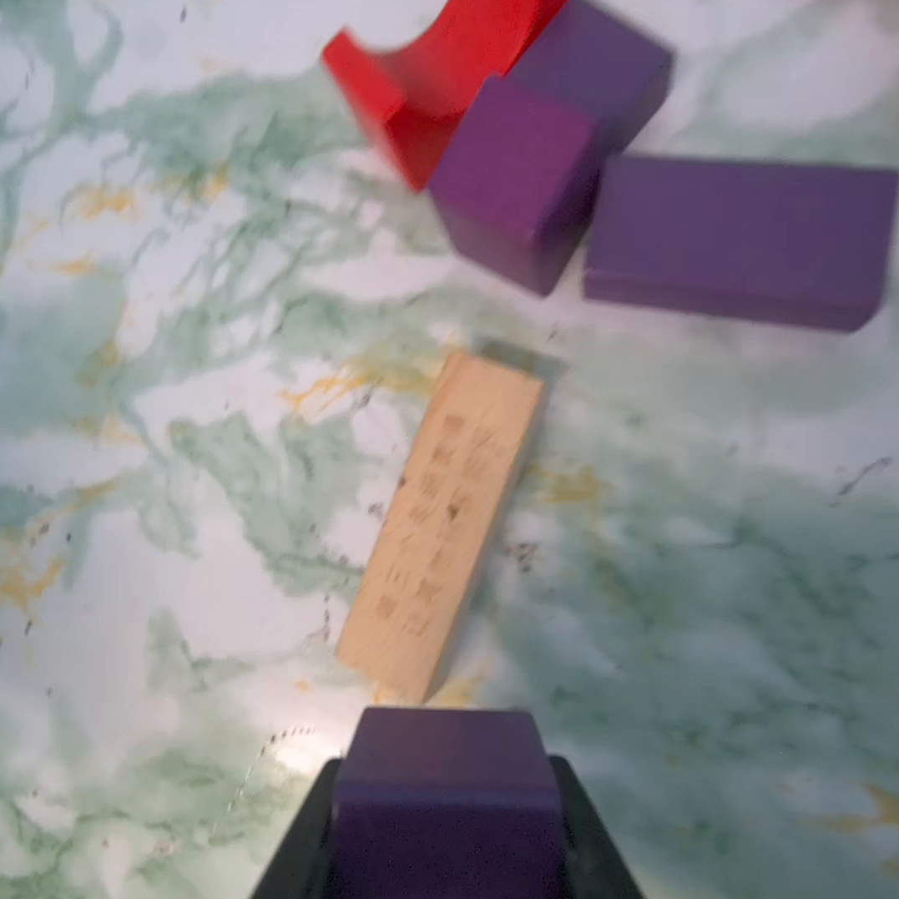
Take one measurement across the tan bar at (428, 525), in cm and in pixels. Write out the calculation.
True size ≈ 2.6 cm
Edges: (388, 510), (490, 548)
Size in the image = √((490 − 388)² + (548 − 510)²) = 109 px
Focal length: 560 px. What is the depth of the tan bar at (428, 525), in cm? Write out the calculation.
Distance = focal length × true size / size in the image = 560 × 2.6 / 109 = 13.4 cm
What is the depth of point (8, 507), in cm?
18.9
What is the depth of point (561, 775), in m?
0.085
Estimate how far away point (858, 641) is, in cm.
12.1
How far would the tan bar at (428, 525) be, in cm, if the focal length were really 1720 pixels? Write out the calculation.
Distance = focal length × true size / size in the image = 1720 × 2.6 / 109 = 41.0 cm
